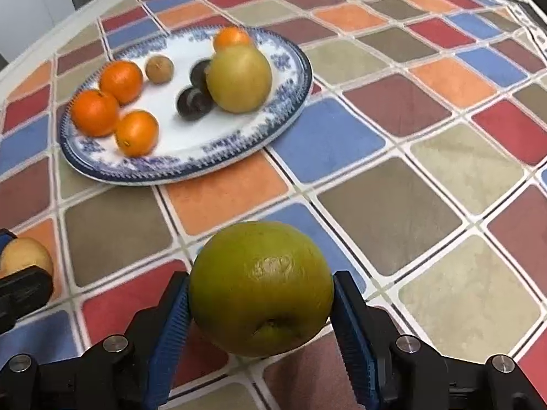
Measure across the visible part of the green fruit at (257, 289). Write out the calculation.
Real span ≈ 4.5 cm
Endpoints: (189, 289), (333, 289)
Span in the image = 333 - 189 = 144 px
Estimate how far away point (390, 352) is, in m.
0.07
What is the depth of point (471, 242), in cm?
16.6
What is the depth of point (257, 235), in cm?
9.9
